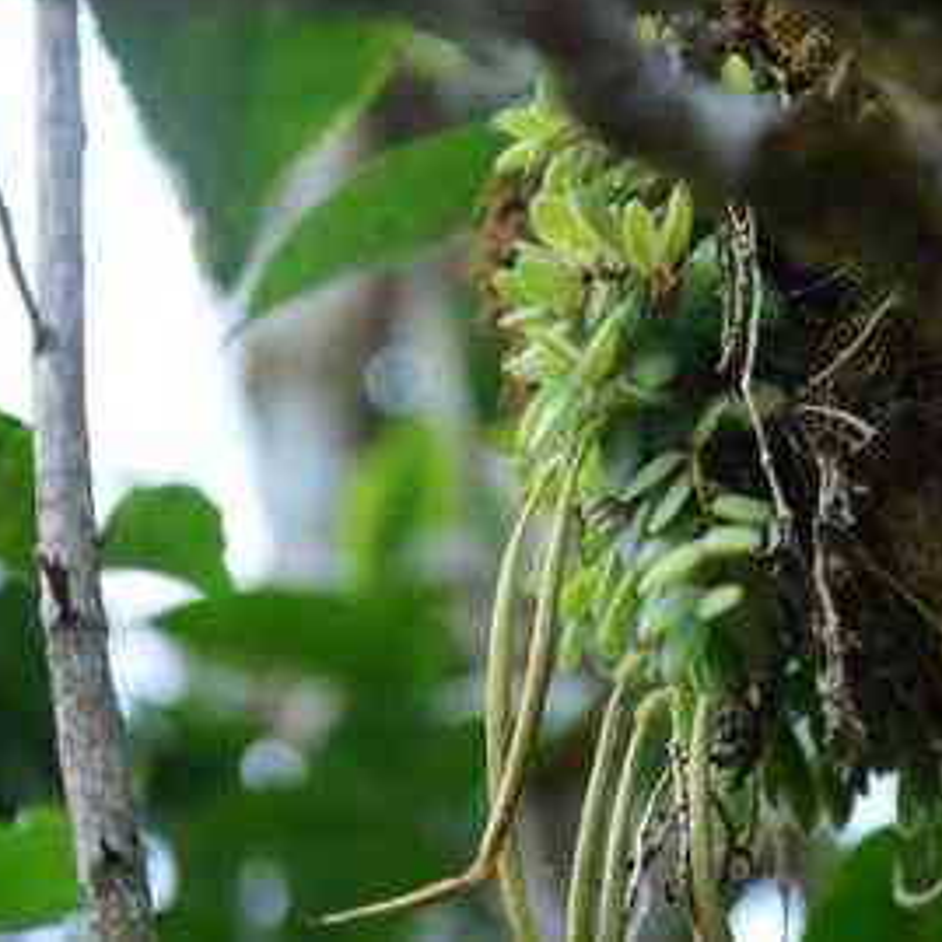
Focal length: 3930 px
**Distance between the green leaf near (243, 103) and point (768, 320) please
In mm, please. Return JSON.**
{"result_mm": 165}

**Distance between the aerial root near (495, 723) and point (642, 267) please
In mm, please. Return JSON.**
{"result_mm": 128}

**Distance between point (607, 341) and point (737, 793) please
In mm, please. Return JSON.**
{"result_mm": 139}

